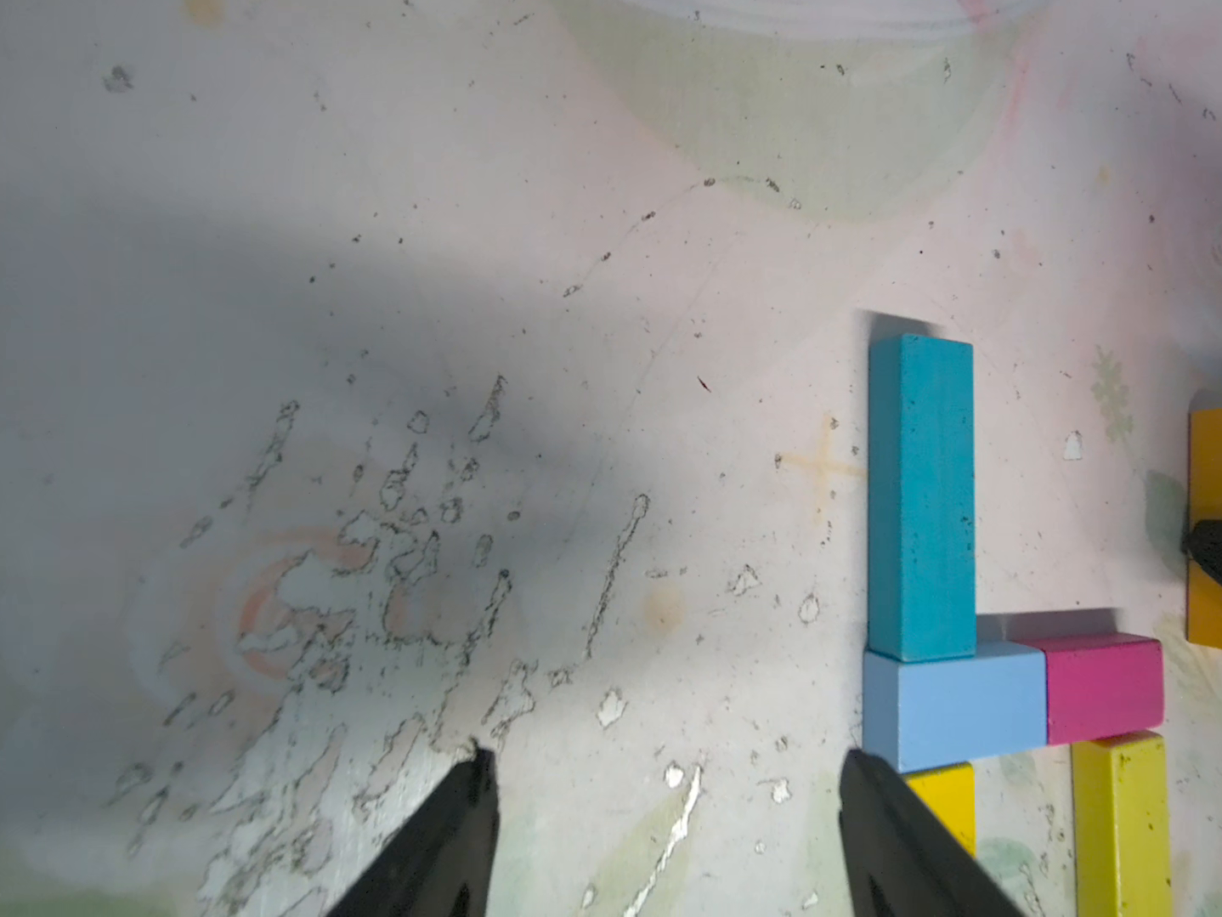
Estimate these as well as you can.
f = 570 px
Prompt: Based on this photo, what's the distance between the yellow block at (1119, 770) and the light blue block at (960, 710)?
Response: 7.7 centimeters

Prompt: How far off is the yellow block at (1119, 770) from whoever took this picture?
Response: 19.0 centimeters

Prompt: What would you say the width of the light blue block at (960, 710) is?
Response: 2.8 centimeters

